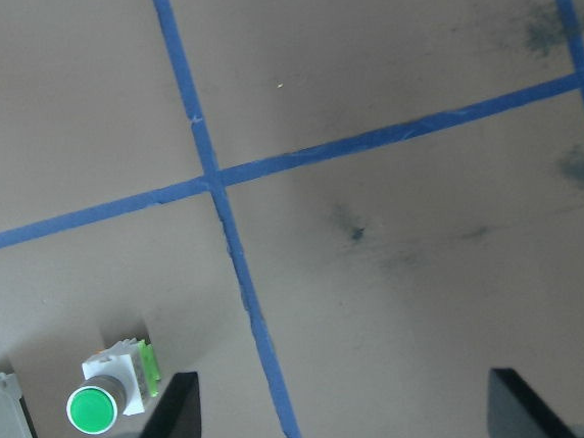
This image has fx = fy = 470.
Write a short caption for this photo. Worn surface marked with crossing blue lines
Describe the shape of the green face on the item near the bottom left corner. Round, like a disc
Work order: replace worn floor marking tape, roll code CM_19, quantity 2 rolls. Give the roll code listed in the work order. CM_19
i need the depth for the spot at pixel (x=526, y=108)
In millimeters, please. 291mm
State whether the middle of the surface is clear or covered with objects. The middle of the surface is clear of objects, with only some dark smudges on it.
